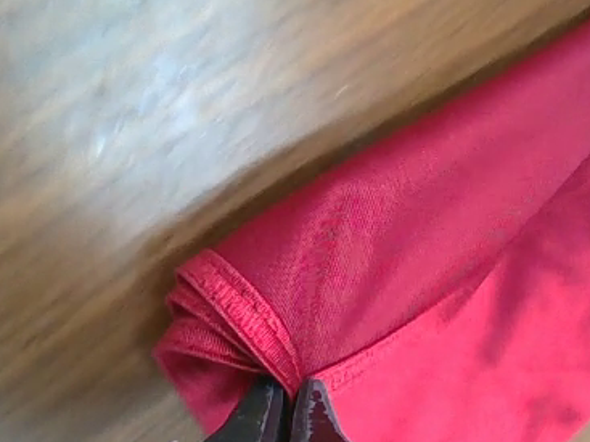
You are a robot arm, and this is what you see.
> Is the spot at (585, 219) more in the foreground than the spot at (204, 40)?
no
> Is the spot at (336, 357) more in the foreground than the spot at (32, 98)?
no
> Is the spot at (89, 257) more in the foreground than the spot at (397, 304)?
yes
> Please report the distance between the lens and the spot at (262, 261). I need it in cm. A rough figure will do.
14 centimetres
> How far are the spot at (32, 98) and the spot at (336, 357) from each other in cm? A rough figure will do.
9 centimetres
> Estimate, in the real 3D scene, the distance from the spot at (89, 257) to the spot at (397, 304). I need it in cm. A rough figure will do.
8 centimetres
